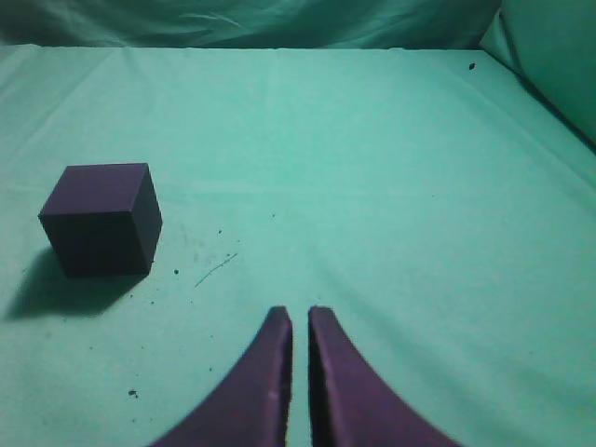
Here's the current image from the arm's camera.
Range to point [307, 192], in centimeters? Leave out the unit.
37.8

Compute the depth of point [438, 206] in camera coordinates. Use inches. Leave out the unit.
14.3

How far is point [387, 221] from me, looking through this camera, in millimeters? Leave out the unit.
349

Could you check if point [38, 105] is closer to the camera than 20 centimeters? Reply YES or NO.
NO

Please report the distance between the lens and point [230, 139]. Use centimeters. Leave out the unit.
44.8

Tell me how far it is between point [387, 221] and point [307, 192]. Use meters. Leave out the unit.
0.071

